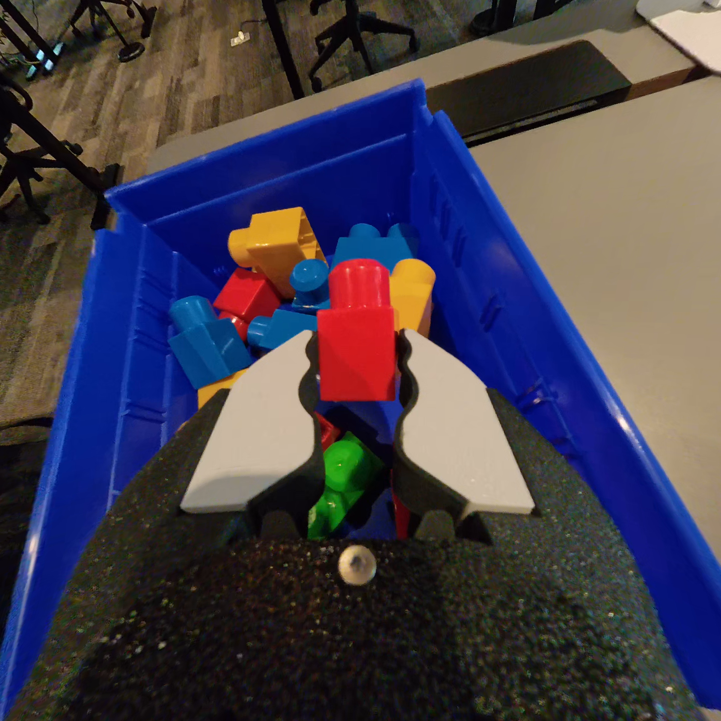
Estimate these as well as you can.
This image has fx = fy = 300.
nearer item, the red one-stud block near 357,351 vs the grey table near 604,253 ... red one-stud block
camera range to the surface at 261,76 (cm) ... 206
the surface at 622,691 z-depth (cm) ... 4
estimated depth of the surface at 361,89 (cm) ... 37
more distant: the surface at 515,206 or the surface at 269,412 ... surface at 515,206
